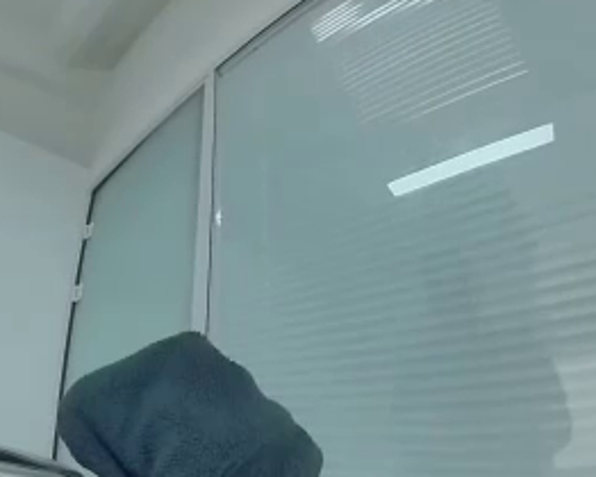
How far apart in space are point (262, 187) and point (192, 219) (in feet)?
0.80

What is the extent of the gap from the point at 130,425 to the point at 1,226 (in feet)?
5.18

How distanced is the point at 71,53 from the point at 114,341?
1.90 m

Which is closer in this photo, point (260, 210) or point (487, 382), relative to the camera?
point (487, 382)

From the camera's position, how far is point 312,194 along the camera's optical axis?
0.74m

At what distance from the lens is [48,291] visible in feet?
3.95

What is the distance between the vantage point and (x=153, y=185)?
3.819ft

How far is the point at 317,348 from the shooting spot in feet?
1.95

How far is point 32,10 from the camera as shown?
151.7 cm

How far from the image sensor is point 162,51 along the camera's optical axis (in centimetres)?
155.0

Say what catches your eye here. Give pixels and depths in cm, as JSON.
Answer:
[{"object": "cloth", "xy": [187, 414], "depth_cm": 8.9}]

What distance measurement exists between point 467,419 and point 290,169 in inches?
23.31

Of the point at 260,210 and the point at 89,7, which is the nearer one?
the point at 260,210

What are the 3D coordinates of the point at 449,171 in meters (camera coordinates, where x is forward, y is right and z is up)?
(0.589, 0.248, 0.112)

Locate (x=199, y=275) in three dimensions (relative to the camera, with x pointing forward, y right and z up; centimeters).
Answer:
(81.7, -23.8, -8.8)

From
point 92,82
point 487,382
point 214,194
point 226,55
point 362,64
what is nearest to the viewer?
point 487,382

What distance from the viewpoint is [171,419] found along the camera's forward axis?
87 millimetres

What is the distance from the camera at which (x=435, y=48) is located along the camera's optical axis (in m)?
0.69
